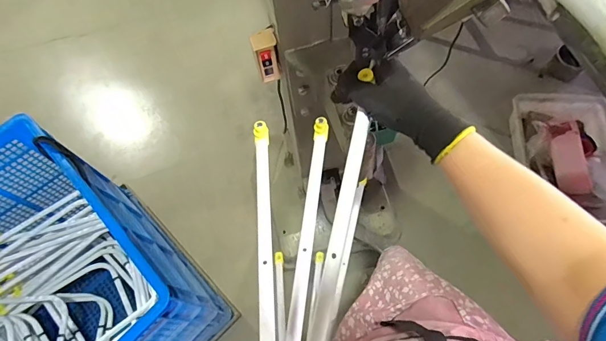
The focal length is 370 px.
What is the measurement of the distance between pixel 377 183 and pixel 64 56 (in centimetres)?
185.8

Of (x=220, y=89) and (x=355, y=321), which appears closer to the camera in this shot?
(x=355, y=321)

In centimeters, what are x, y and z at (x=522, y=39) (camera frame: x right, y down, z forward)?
(109.1, -65.3, 182.0)

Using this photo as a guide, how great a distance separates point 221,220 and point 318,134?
3.805ft

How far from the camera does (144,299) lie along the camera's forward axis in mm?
1103

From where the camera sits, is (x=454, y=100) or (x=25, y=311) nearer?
(x=25, y=311)

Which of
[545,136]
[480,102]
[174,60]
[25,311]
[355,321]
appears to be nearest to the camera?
[355,321]

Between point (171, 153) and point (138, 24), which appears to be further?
point (138, 24)

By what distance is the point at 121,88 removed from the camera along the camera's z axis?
189.5 centimetres

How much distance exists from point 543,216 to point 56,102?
220.6 cm

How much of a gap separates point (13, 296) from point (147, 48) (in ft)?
4.512

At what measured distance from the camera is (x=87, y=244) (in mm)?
1263

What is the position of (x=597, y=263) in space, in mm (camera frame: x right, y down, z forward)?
(224, 70, 279)

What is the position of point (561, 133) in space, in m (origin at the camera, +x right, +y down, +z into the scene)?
(1.020, -0.147, 1.443)

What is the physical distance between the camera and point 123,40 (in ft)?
6.791

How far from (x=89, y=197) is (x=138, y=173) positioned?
0.742 m

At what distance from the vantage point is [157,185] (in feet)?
5.071

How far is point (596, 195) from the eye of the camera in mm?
1358

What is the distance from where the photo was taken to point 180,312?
864 mm

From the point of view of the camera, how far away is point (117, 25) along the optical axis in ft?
6.926

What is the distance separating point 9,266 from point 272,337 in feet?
4.108

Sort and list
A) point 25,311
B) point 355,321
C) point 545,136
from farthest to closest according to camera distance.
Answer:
1. point 545,136
2. point 25,311
3. point 355,321

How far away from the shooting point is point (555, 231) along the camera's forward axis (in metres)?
0.300
